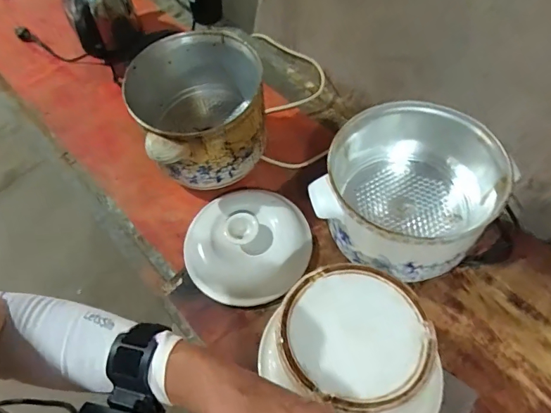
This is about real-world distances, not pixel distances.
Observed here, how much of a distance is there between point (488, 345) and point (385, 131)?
342mm

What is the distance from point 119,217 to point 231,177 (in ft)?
0.82

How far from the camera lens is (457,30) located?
30.61 inches

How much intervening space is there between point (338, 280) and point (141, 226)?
1.407 ft

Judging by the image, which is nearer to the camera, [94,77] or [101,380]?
[101,380]

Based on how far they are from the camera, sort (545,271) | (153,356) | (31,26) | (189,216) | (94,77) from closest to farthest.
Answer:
(153,356) → (545,271) → (189,216) → (94,77) → (31,26)

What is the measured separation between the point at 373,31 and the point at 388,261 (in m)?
0.58

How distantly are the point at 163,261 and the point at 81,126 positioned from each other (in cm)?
43.0

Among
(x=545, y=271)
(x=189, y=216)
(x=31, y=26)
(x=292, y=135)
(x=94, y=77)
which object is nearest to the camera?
(x=545, y=271)

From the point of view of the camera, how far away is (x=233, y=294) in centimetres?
64.9

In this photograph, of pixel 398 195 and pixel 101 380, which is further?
pixel 398 195

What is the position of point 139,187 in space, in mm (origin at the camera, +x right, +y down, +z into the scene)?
(-277, -38, 829)

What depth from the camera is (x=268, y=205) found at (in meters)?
0.70

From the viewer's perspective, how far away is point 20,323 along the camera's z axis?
32.5cm

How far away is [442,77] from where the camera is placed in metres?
0.84

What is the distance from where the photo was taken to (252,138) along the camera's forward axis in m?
0.72

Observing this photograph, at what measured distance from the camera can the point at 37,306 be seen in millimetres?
340

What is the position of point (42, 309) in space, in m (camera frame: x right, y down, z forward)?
(-0.196, 0.087, 0.337)

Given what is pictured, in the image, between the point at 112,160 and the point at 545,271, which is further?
the point at 112,160

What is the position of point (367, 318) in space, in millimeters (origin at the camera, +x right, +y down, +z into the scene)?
(104, 127, 479)

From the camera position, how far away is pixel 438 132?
655 mm

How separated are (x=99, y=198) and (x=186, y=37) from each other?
361mm

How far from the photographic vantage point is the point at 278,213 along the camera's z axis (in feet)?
2.29
